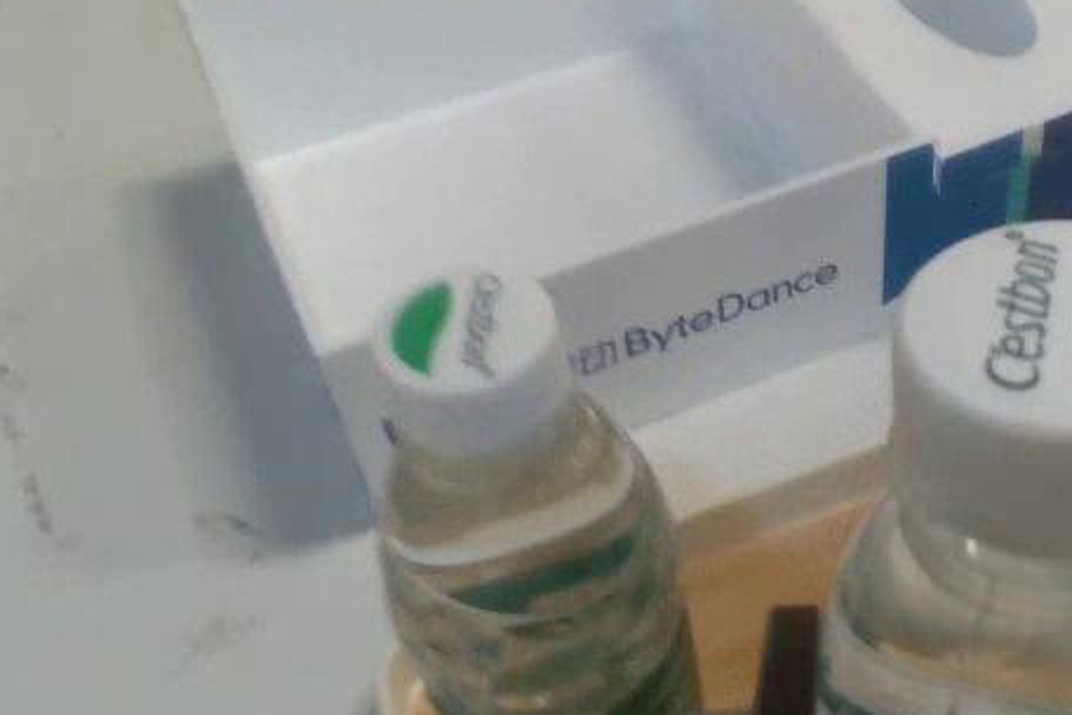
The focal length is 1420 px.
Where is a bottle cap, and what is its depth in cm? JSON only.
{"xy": [469, 353], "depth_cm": 23.8}
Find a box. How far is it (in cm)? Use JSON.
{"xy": [708, 95], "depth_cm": 57.8}
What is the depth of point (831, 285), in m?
0.464
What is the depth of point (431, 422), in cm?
23.9
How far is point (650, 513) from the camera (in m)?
0.278
